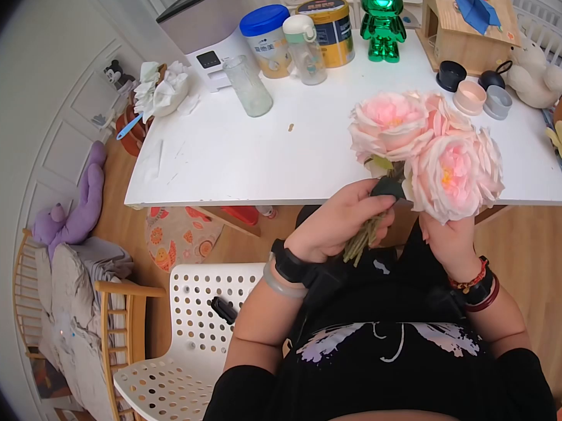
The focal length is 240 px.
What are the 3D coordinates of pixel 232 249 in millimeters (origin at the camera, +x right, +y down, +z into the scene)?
(-273, 214, 1294)

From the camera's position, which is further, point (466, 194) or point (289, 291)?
point (289, 291)

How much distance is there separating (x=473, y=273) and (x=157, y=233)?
1779 mm

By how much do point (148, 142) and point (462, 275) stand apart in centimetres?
87.4

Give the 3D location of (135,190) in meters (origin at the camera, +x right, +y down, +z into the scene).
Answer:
(-0.462, -0.062, 0.643)

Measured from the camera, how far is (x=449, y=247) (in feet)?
0.695

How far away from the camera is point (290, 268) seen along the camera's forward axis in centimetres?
28.7

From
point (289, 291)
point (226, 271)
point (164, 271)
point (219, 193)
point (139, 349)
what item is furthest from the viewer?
point (164, 271)

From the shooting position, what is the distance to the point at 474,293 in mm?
214

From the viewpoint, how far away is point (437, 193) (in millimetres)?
150

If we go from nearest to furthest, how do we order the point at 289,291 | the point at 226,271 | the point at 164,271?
the point at 289,291 < the point at 226,271 < the point at 164,271

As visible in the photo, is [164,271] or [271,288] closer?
[271,288]

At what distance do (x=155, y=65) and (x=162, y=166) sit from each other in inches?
12.47

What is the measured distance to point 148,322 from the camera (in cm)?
126.3

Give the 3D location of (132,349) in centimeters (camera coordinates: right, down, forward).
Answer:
(-92.4, 80.2, 102.5)

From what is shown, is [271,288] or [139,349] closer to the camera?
[271,288]

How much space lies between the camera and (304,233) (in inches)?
10.87

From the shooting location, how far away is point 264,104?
0.528 metres

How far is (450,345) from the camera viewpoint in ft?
0.604

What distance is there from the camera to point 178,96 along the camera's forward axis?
2.068 feet

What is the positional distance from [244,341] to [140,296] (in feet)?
4.083

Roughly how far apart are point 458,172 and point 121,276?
5.302ft

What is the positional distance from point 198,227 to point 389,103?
1424 millimetres
